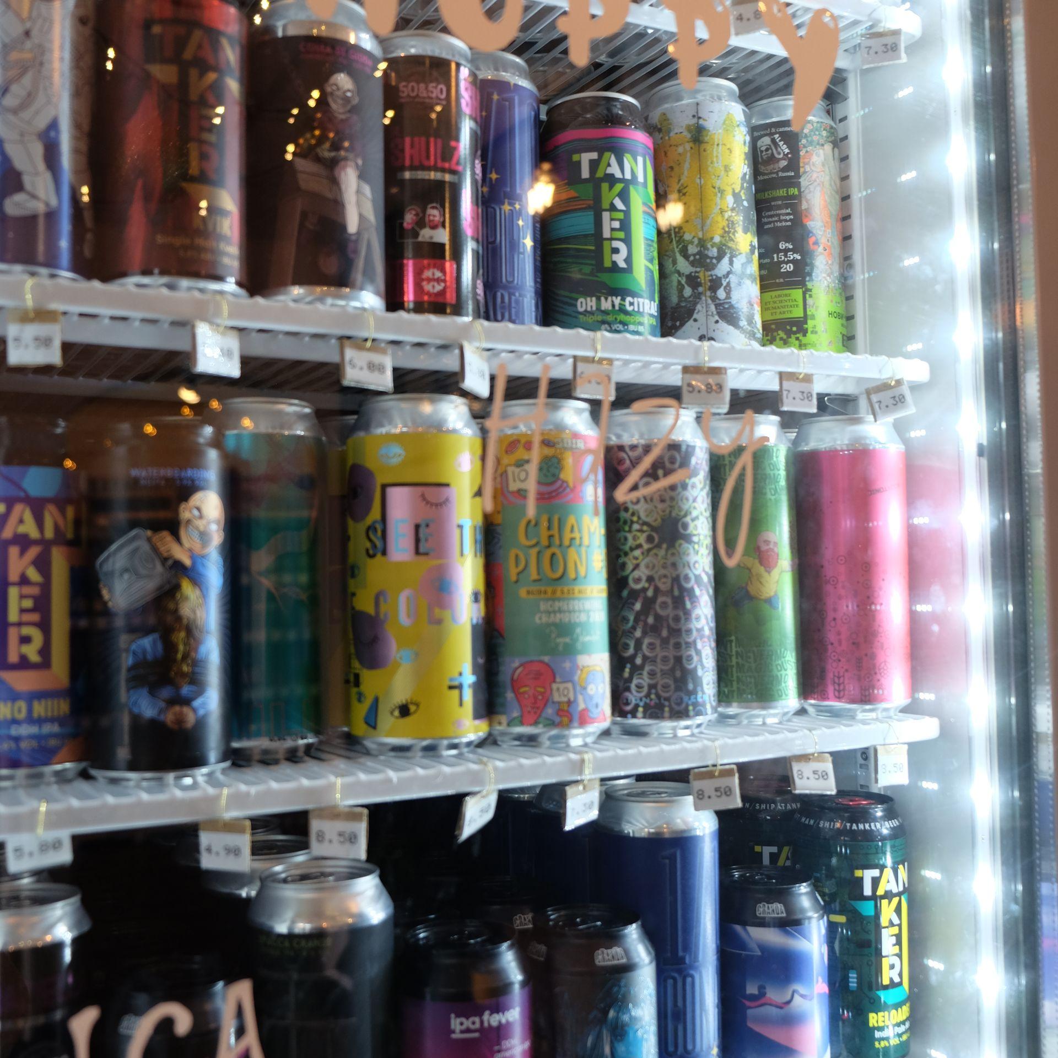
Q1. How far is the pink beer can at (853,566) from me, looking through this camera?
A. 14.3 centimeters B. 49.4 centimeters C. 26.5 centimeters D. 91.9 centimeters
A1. D

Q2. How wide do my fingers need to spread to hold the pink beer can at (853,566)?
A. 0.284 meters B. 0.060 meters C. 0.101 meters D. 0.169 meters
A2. B

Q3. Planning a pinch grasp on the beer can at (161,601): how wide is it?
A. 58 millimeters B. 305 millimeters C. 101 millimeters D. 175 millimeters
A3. A

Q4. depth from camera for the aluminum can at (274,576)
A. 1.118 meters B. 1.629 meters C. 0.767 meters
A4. C

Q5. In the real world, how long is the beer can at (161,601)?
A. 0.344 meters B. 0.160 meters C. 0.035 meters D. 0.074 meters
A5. B

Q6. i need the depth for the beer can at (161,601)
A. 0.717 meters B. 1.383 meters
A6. A

